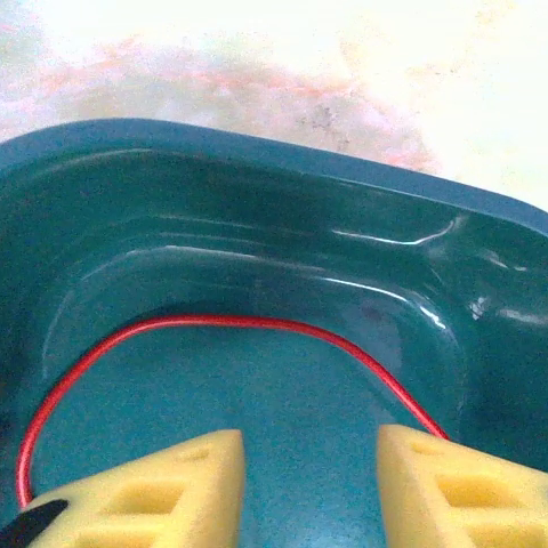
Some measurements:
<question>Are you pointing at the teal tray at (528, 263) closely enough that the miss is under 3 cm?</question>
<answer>No</answer>
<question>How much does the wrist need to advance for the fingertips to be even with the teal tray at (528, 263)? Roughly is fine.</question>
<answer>Close to 3 cm.</answer>
